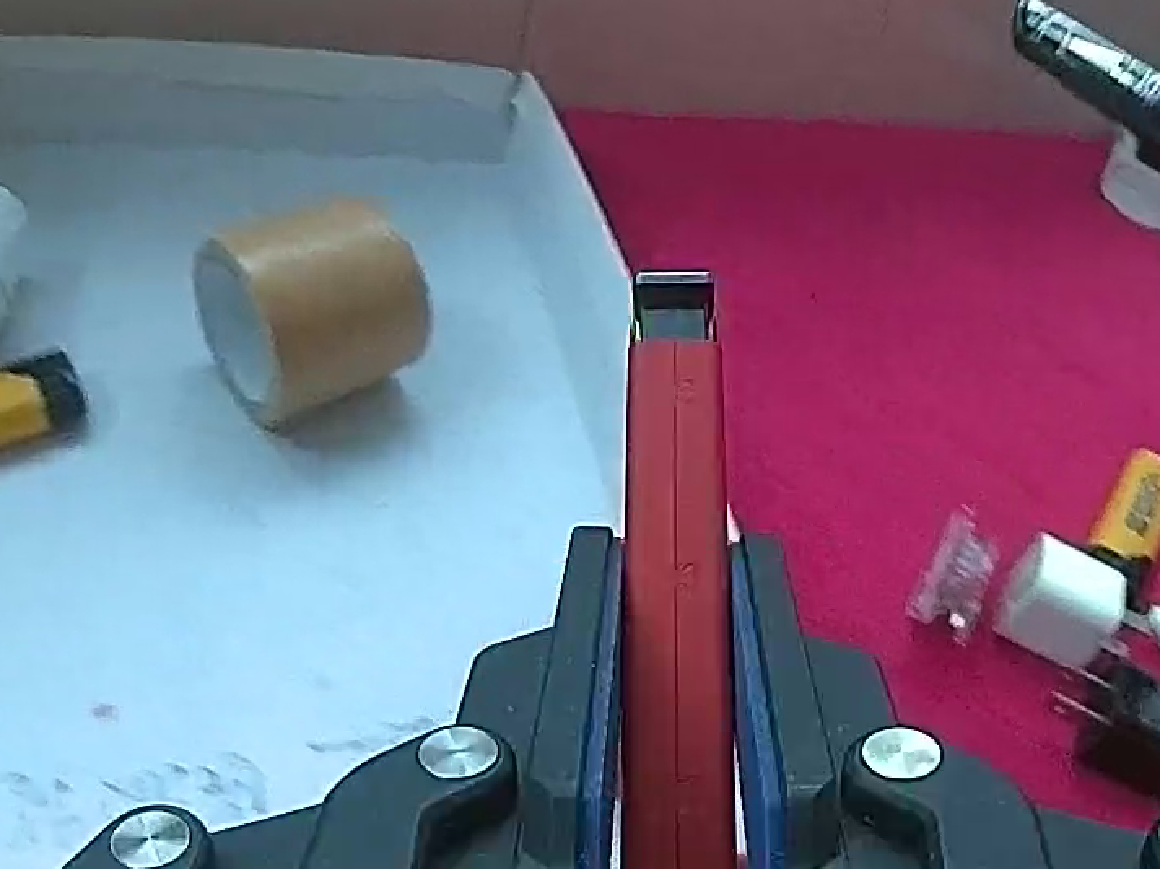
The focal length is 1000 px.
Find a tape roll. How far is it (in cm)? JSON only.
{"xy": [316, 305], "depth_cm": 24.2}
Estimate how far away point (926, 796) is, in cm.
7.2
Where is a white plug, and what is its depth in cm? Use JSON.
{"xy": [1064, 606], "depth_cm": 25.2}
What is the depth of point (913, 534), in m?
0.30
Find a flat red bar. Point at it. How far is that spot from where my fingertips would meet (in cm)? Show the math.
Where the fingertips would meet: pixel (662, 586), depth ≈ 13.1 cm
Flat red bar: pixel (677, 435), depth ≈ 12.2 cm
Ahead = object depth − fingertip depth = 12.2 − 13.1 = -0.9 cm
Right of the fingertips ≈ 0.2 cm
Down from the fingertips ≈ -2.1 cm
Total distance = √(ahead² + right² + down²) = √((-0.9)² + 0.2² + (-2.1)²) = 2.3 cm
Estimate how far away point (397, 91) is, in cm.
36.5
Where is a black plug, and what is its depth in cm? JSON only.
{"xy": [1154, 736], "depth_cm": 22.5}
